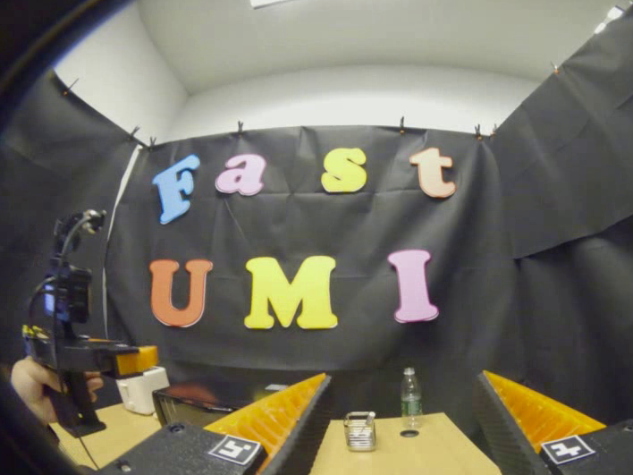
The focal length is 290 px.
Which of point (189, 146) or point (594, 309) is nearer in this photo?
point (594, 309)

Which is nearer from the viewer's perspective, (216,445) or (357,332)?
(216,445)

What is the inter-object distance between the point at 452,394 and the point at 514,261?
65.5cm

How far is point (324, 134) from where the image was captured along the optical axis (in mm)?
1400

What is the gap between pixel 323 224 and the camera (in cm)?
119.5

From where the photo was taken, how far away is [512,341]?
0.813 meters

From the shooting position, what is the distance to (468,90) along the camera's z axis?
171.4 cm

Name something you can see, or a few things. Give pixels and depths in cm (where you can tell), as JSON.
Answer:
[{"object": "oven", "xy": [186, 403]}, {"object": "small metal rack", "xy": [360, 430], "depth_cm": 58.9}, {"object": "bottle", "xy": [410, 396], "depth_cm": 68.7}]

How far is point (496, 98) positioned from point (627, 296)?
1.955m

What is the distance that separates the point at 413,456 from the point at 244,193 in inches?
50.79

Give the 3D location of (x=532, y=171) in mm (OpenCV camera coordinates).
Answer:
(788, -319, 842)

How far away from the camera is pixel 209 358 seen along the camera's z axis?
3.320 feet

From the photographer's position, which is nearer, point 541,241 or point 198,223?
point 541,241

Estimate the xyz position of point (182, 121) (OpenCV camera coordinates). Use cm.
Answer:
(-118.3, -107.9, 202.4)

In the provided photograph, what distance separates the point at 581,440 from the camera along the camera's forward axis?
3.6cm

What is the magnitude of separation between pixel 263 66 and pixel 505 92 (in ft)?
6.816

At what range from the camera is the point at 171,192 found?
1342 mm

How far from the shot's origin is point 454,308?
96.3 centimetres
